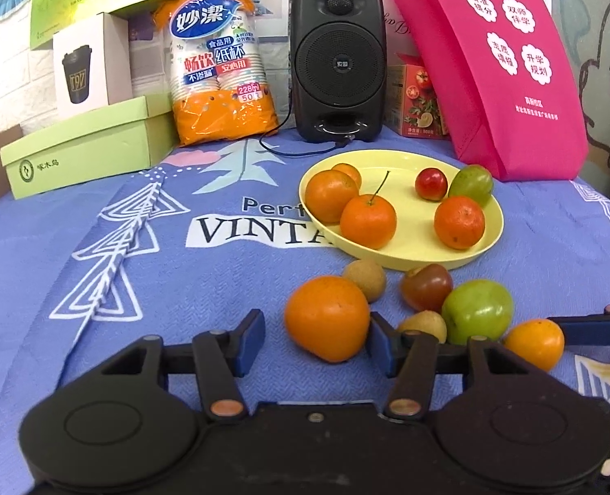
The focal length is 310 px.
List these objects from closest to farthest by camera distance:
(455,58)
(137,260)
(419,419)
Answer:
(419,419) → (137,260) → (455,58)

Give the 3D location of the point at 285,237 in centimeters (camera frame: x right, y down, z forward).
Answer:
(-1.5, -0.8, 22.8)

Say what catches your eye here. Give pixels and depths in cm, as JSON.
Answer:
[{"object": "large round orange", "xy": [327, 317], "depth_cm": 12.6}, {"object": "dark red tomato", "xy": [426, 287], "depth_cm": 15.9}, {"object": "blue printed tablecloth", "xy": [99, 237], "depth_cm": 22.3}]

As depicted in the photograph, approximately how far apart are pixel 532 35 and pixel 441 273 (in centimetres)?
49.6

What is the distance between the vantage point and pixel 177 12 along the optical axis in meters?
0.303

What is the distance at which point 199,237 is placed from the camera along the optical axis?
22.1cm

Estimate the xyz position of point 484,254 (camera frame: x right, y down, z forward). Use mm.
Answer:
(143, 5, 213)

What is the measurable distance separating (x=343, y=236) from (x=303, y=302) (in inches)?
3.70

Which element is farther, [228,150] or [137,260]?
[228,150]

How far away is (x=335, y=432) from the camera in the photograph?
0.173ft

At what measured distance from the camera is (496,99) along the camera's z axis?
0.944 ft

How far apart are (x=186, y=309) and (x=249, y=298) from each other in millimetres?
39

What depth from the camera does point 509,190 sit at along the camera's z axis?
0.966 feet

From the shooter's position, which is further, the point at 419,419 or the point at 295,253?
the point at 295,253

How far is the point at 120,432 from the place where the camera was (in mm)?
46

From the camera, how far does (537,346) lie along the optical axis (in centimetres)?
11.3

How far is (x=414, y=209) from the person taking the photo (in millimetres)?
261

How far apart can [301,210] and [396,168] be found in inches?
5.37
